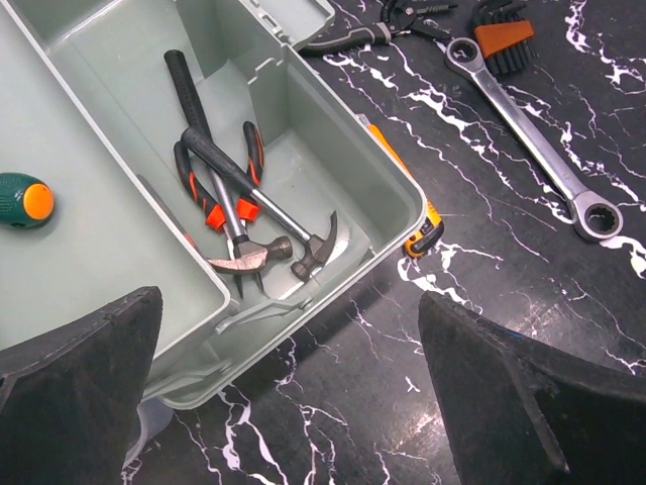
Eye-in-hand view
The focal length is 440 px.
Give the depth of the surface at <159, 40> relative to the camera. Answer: ~44.7 cm
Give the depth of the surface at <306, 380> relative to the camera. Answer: ~36.7 cm
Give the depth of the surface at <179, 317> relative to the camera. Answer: ~25.0 cm
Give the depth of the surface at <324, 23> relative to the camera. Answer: ~34.1 cm
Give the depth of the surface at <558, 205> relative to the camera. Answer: ~40.2 cm
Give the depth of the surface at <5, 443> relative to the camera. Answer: ~6.7 cm
